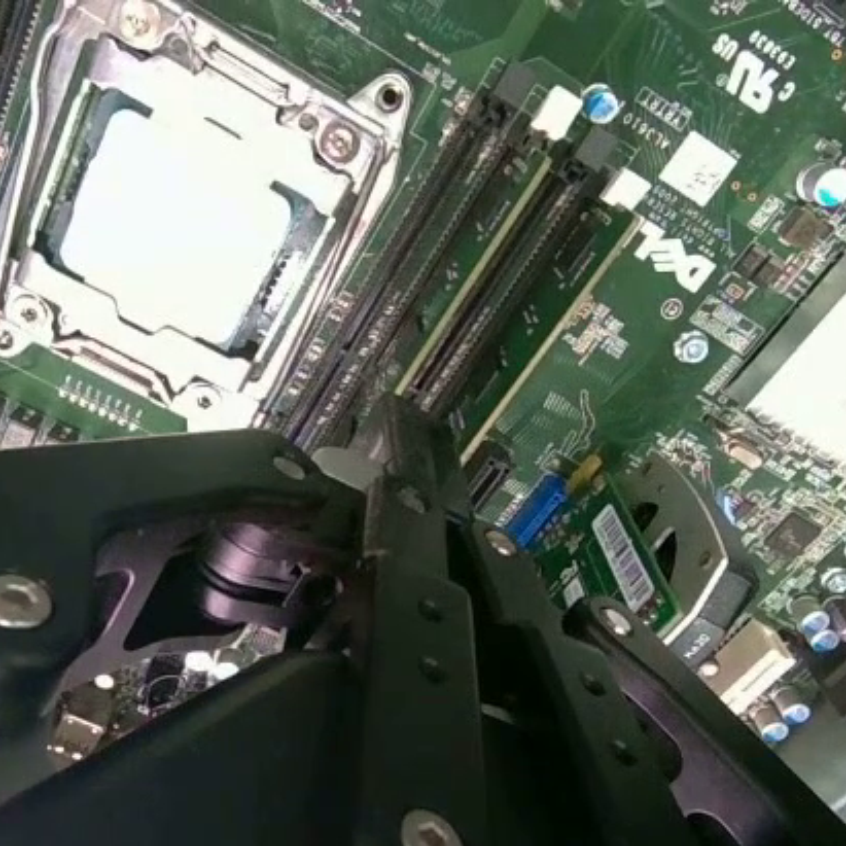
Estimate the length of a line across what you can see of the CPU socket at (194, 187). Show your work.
Physical size ≈ 8.3 cm
Edge pixels: (132, 389), (240, 41)
Size in pixels = √((240 - 132)² + (389 - 41)²) = 364 px
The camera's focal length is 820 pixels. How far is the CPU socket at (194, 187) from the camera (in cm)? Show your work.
Depth = focal length × physical size / size in pixels = 820 × 8.3 / 364 = 18.7 cm
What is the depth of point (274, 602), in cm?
11.4
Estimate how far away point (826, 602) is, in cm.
23.5
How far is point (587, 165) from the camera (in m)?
0.161
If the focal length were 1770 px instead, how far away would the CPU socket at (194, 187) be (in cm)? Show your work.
Depth = focal length × physical size / size in pixels = 1770 × 8.3 / 364 = 40.4 cm
